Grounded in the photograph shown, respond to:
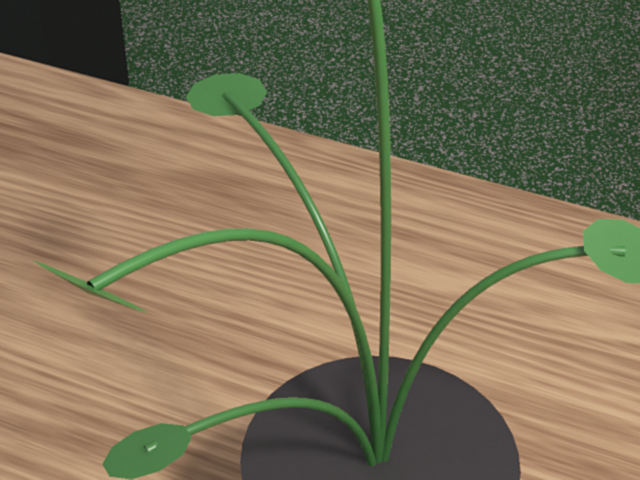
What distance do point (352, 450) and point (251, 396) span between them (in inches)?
7.06

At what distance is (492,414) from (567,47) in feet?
5.463

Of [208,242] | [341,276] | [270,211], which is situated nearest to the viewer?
[208,242]

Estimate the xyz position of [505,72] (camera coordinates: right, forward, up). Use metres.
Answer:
(0.319, 2.059, 0.288)

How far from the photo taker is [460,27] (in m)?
2.169

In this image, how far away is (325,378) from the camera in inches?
22.30

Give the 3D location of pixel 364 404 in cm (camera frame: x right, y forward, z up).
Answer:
(2.1, 55.5, -7.6)

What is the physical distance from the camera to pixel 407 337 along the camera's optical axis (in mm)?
742

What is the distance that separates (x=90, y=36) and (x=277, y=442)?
142.7cm

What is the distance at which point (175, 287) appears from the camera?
0.775 m

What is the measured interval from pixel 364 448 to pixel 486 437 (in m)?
0.061

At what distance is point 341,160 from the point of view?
87.7cm

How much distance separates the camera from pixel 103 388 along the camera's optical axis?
2.326 feet

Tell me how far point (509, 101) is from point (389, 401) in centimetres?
149.7

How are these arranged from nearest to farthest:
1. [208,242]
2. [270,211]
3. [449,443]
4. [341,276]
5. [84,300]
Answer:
[208,242], [341,276], [449,443], [84,300], [270,211]

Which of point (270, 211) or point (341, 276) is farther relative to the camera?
point (270, 211)

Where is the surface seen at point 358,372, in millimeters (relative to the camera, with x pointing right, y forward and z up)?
(18, 570, -63)

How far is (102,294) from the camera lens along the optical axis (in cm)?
33.0

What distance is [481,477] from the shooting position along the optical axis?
523 millimetres

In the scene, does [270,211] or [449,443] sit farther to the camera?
[270,211]

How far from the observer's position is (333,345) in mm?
737

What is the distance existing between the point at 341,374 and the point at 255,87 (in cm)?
14.4
